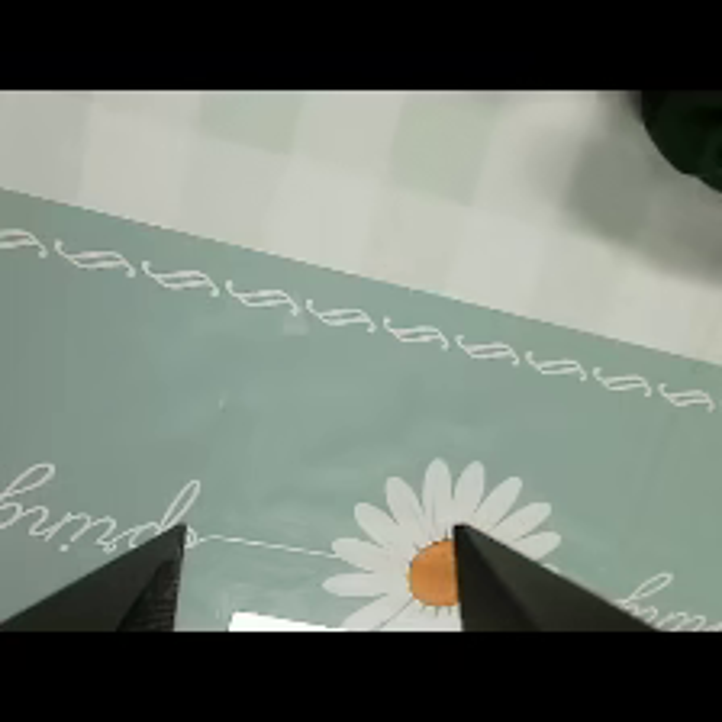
Point (x=420, y=224) and point (x=539, y=594) differ in depth, and the closer of them is point (x=539, y=594).
The camera sees point (x=191, y=301) at a depth of 32 cm.
Measured from the camera, point (x=301, y=127) is 30 cm away.
The range from the camera to point (x=46, y=391) is 32 cm.
